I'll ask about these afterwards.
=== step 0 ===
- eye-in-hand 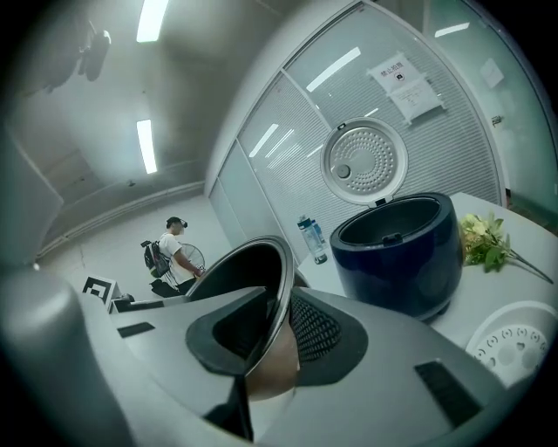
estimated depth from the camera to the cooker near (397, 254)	0.14 metres
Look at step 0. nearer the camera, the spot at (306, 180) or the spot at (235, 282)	the spot at (235, 282)
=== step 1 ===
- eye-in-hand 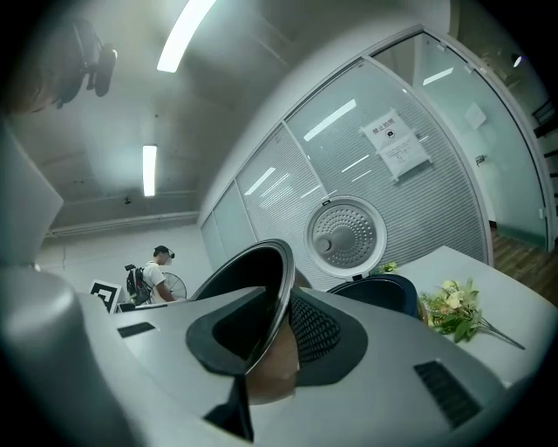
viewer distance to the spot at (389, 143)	0.69 metres
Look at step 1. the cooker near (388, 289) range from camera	0.26 metres
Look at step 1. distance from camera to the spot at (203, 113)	1.70 metres
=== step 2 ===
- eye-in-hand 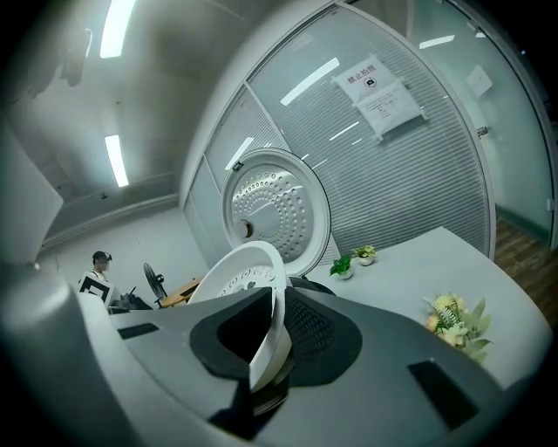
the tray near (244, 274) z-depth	0.19 metres
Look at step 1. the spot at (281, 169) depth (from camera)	1.36 metres
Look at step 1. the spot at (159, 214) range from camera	2.51 metres
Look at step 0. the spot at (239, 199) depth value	2.22 metres
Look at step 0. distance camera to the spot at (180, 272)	1.32 metres
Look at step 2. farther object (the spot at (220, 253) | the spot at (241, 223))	the spot at (220, 253)
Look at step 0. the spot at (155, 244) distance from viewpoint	1.23 metres
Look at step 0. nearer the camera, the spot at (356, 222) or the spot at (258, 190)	the spot at (356, 222)
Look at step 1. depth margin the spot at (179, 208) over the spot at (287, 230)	1.48 metres
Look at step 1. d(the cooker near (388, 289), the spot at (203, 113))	2.95 metres
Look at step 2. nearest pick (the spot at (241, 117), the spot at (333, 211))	the spot at (333, 211)
